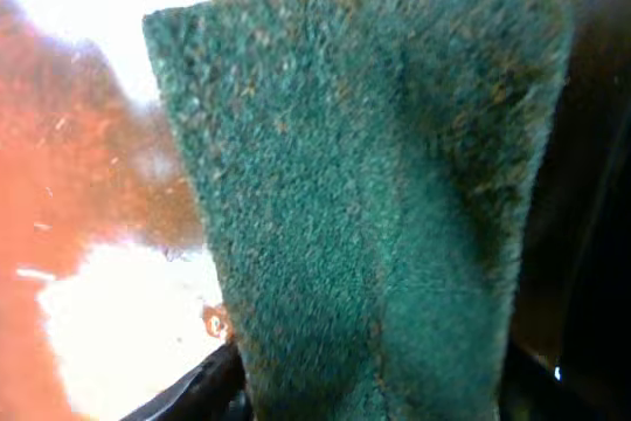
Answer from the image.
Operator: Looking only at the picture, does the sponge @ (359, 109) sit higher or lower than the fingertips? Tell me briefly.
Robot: The sponge @ (359, 109) is higher in the picture.
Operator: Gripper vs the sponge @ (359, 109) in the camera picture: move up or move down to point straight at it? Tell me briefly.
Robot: Seen from the hand camera, aiming at the sponge @ (359, 109) calls for a shift up.
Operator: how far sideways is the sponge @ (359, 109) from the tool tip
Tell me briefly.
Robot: The off-center distance of the sponge @ (359, 109) from the gripper centerline is 0.1 centimeters left.
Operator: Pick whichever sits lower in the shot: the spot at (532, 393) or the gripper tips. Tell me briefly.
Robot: In the shot, the spot at (532, 393) appears lower than the gripper tips.
